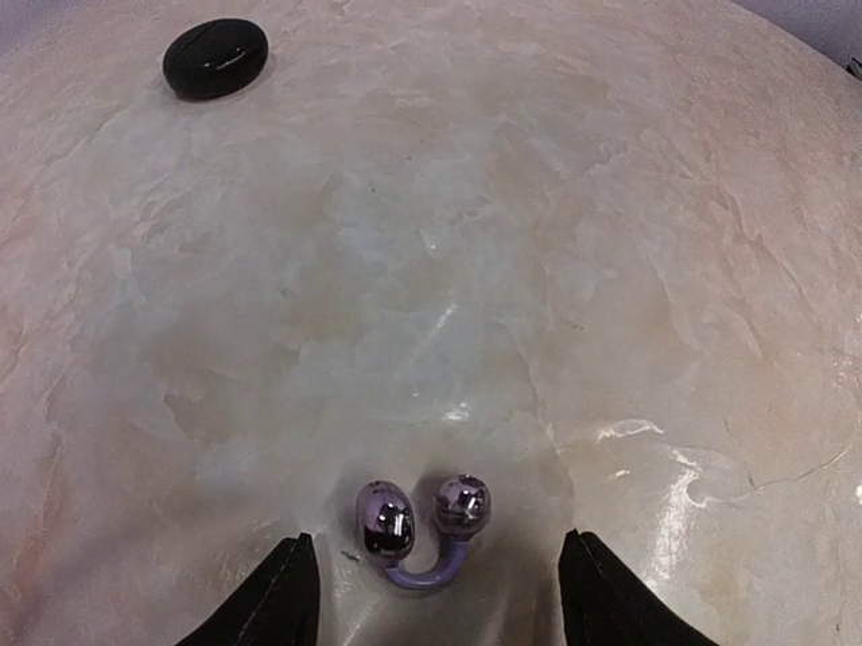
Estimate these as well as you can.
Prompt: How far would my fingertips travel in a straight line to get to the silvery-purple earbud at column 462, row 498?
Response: about 1.4 cm

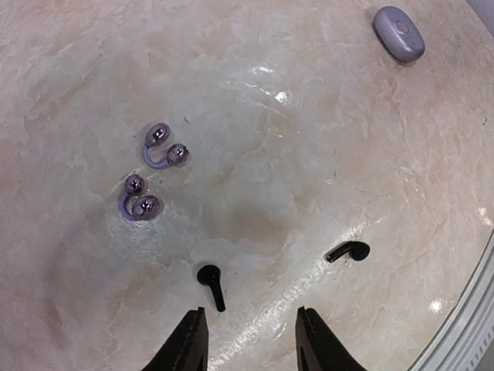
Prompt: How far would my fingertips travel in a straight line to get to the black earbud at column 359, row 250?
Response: about 11.9 cm

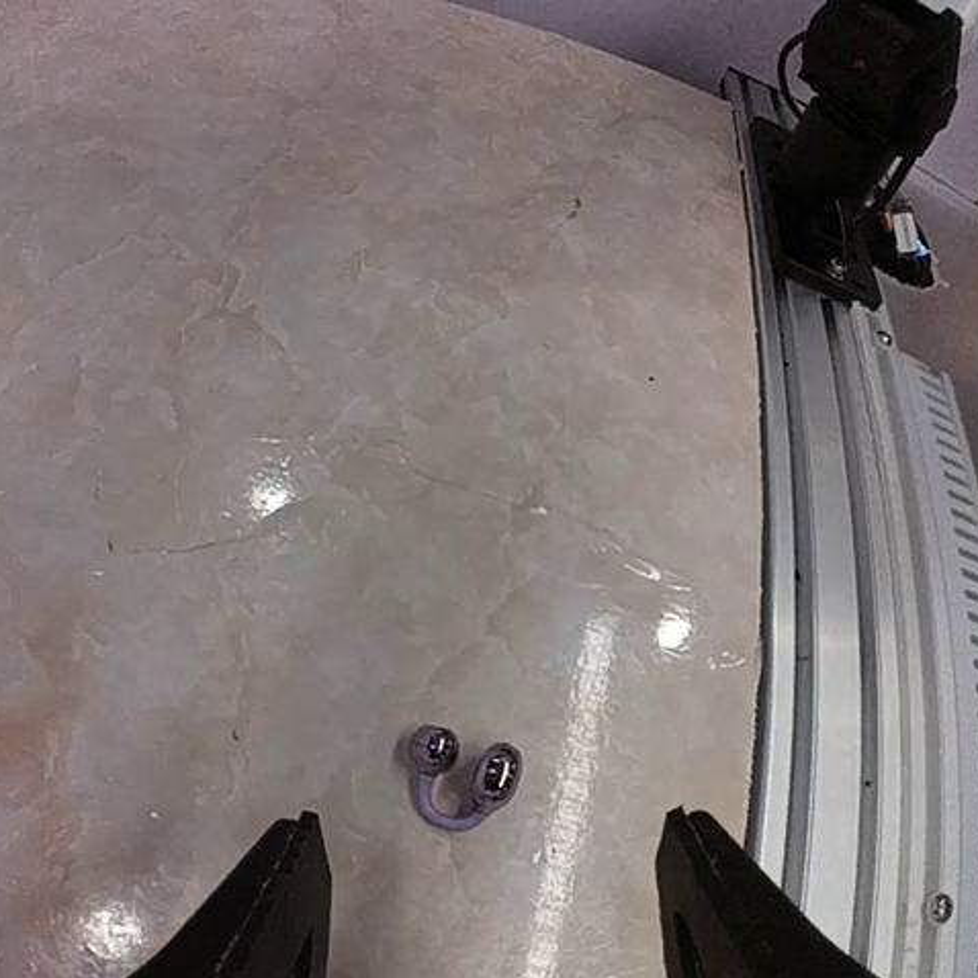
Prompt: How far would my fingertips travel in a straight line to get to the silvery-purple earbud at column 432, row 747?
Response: about 8.1 cm

